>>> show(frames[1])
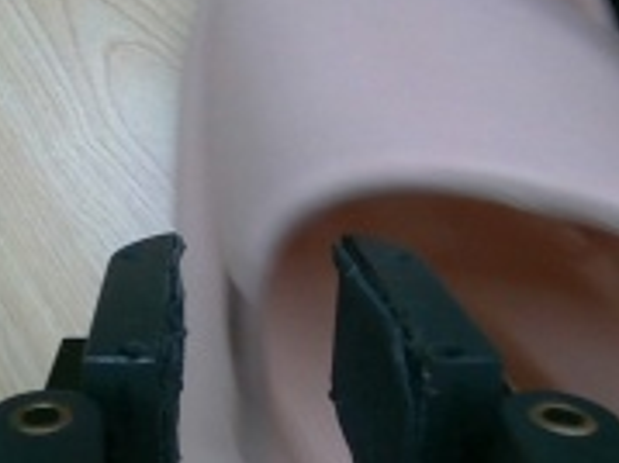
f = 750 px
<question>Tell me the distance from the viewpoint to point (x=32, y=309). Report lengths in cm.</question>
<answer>16.8 centimetres</answer>
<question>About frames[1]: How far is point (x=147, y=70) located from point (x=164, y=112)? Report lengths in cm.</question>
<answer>1.4 centimetres</answer>
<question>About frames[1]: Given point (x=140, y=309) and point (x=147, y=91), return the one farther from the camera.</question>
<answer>point (x=147, y=91)</answer>
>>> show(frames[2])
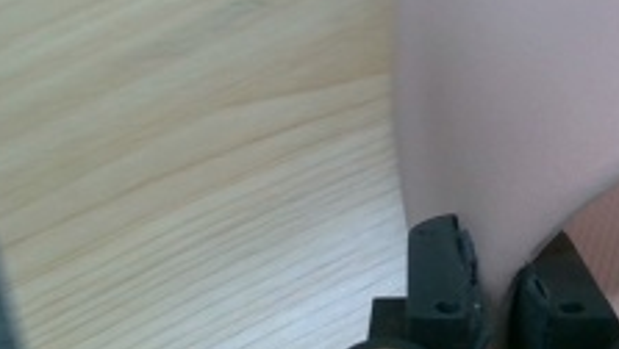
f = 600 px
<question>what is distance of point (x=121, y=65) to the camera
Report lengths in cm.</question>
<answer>18.8 centimetres</answer>
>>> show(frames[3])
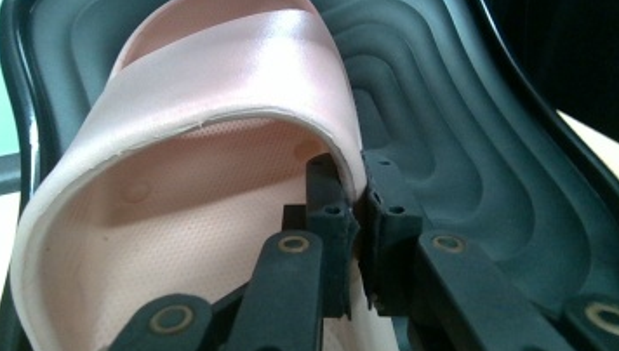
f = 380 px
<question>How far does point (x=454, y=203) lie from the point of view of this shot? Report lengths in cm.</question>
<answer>19.2 centimetres</answer>
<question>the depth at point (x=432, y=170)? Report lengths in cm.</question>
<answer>20.0 centimetres</answer>
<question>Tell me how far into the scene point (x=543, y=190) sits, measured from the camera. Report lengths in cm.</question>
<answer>19.4 centimetres</answer>
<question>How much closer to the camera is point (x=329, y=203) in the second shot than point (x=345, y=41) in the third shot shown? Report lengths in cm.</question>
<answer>7.4 centimetres</answer>
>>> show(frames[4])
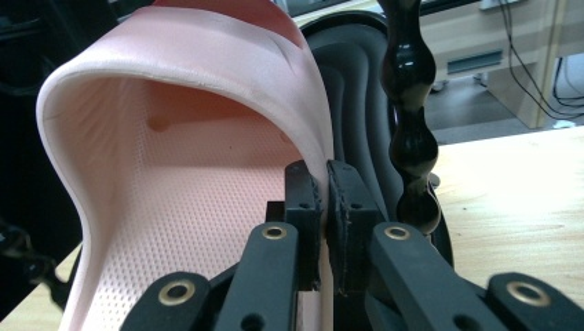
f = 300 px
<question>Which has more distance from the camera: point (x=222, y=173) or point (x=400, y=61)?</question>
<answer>point (x=222, y=173)</answer>
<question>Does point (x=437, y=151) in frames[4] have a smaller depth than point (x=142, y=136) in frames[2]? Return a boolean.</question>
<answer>true</answer>
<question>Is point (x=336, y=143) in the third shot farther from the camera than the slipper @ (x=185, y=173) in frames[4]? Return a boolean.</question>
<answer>false</answer>
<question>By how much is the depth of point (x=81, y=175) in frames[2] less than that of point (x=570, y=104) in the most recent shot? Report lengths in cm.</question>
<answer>120.8 centimetres</answer>
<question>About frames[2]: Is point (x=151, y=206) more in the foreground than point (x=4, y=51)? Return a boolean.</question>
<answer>true</answer>
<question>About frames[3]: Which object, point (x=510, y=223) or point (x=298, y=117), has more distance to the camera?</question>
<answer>point (x=510, y=223)</answer>
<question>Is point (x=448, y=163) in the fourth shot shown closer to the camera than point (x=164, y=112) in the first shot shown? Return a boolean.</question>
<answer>false</answer>
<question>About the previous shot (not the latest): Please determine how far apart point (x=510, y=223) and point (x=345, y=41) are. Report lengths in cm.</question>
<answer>14.0 centimetres</answer>
